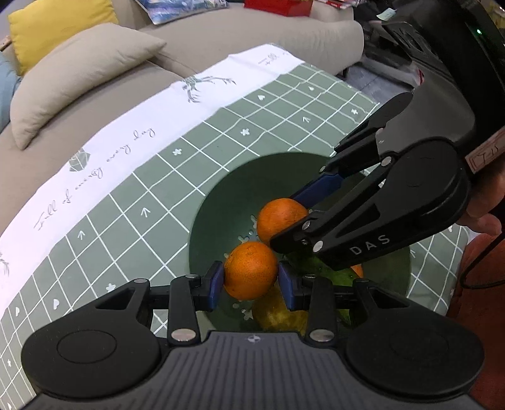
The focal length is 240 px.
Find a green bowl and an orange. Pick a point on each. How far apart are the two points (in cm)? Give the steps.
Green bowl: pixel (225, 219), depth ≈ 22.8 cm
Orange: pixel (251, 264), depth ≈ 14.2 cm
Difference in the image plane ≈ 3.6 cm
Depth difference = 22.8 - 14.2 = 8.6 cm
Total distance = sqrt(difference in the image plane^2 + depth difference^2) = sqrt(3.6^2 + 8.6^2) = 9.3 cm
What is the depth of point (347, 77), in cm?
118.0
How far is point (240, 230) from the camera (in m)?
0.256
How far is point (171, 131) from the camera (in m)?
0.354
